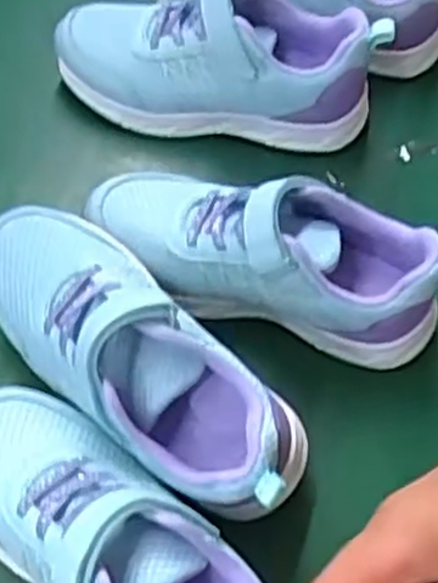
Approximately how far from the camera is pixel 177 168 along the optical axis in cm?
58.6

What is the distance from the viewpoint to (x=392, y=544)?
0.29m

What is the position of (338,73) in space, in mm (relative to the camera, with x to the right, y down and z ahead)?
(75, -136, 549)

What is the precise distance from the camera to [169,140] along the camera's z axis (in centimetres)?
59.2

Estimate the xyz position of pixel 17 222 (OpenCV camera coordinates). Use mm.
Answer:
(-110, -37, 464)

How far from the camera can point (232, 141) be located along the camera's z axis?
593 millimetres

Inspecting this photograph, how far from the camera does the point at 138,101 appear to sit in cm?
57.9

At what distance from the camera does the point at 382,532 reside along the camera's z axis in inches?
11.63

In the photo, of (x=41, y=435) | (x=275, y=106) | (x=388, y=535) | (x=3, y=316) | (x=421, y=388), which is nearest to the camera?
(x=388, y=535)

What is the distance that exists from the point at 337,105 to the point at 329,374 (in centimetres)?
18.2

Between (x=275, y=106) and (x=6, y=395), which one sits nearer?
(x=6, y=395)

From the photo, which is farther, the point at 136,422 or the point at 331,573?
the point at 136,422

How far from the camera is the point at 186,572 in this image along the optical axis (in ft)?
1.22

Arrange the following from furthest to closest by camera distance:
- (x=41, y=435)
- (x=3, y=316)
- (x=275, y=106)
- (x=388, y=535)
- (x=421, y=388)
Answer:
(x=275, y=106)
(x=421, y=388)
(x=3, y=316)
(x=41, y=435)
(x=388, y=535)

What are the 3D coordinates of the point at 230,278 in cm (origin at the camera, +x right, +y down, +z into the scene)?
(0.6, -0.7, 47.6)

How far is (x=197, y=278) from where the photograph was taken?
1.598 ft

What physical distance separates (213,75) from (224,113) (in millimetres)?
28

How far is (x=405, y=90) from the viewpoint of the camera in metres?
0.64

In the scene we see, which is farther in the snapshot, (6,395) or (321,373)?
(321,373)

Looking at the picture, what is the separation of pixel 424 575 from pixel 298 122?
348 millimetres

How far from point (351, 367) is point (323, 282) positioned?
0.241ft

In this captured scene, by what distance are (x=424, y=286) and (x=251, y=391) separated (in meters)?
0.12

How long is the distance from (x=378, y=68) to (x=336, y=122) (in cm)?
7.5
